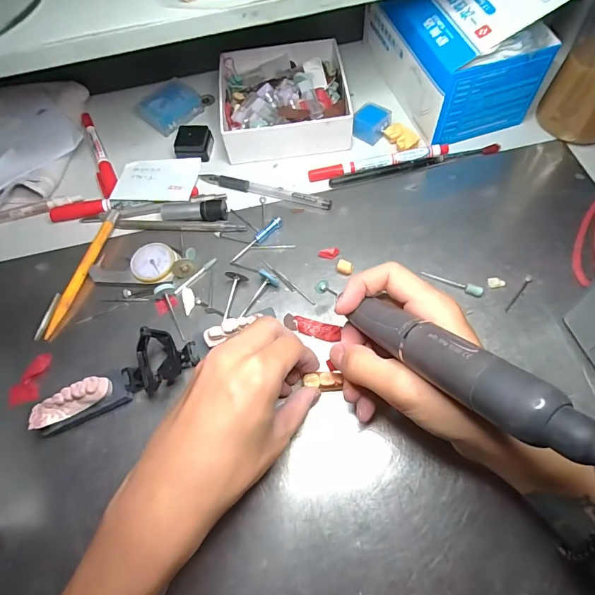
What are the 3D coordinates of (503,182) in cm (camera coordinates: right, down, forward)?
(19.2, -10.7, 37.3)

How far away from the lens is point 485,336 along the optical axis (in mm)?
303

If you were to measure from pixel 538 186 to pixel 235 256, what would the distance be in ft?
0.94

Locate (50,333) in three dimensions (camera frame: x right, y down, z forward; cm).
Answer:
(-20.3, 3.0, 32.9)

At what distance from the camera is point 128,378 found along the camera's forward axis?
0.29 metres

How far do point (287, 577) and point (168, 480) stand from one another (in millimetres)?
113

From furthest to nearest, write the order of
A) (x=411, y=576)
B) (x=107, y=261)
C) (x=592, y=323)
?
(x=107, y=261)
(x=592, y=323)
(x=411, y=576)

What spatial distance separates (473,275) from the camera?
0.33 metres

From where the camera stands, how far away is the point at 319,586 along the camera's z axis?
24.1 centimetres

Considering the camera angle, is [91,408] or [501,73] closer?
[91,408]

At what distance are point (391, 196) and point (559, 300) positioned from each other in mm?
162

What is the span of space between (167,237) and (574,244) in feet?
1.16

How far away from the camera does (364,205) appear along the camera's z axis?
366mm

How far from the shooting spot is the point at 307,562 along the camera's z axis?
0.809 feet

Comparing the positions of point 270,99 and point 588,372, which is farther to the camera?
point 270,99

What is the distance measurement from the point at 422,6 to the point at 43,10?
0.32m

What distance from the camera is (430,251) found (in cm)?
34.1

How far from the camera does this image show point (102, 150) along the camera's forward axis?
0.42 m

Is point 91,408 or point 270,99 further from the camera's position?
point 270,99

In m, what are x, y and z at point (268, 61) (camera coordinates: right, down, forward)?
(-0.032, -0.259, 0.439)

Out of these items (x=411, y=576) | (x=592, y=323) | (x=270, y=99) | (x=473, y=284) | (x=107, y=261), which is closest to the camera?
(x=411, y=576)

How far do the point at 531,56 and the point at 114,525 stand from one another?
0.44 m

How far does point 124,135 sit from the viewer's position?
445mm
